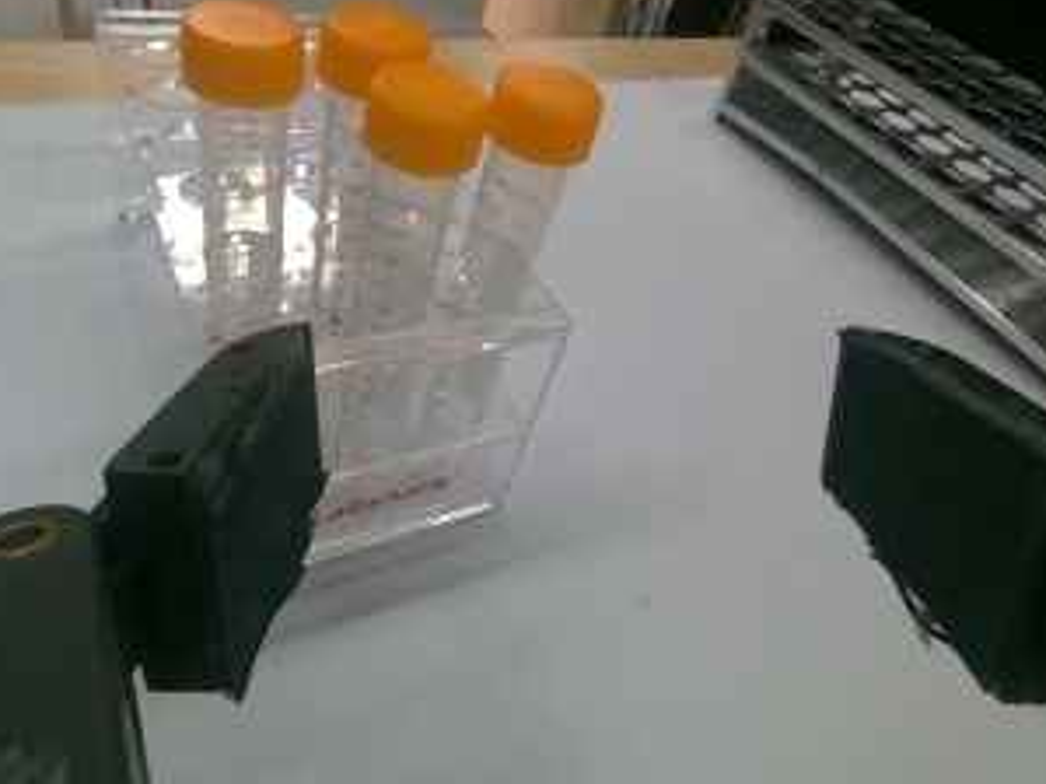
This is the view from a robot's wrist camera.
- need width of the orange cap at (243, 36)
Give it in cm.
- 2.0 cm.
